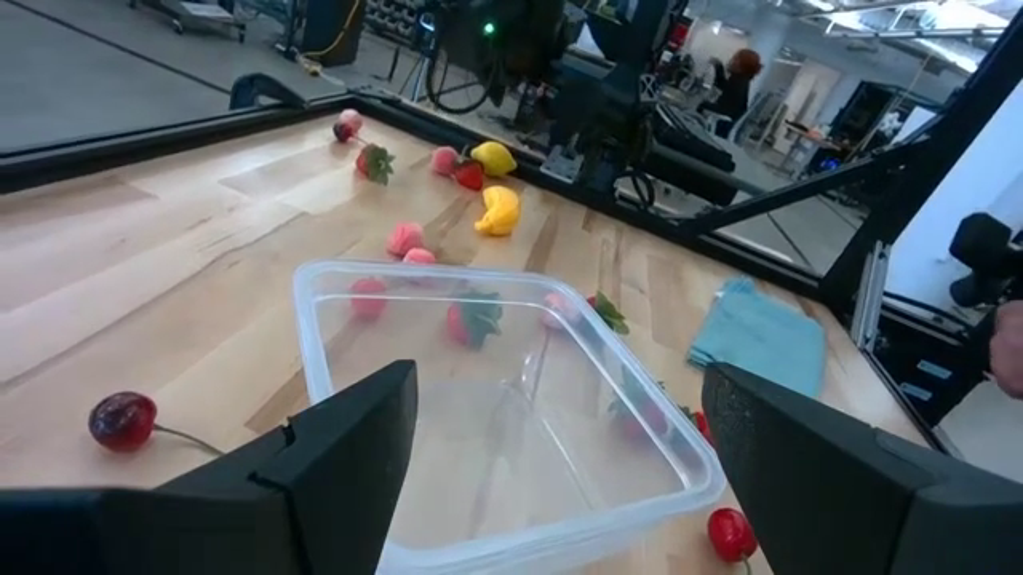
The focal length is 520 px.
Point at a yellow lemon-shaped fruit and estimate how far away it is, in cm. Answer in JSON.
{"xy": [493, 157], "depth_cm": 66.9}
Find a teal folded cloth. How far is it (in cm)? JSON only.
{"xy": [764, 333], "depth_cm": 52.3}
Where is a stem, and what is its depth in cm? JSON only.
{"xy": [192, 438], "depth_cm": 24.6}
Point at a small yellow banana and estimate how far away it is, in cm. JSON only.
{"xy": [499, 211], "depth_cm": 54.1}
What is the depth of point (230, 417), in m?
0.264
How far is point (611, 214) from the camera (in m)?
0.693
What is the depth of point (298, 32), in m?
3.582
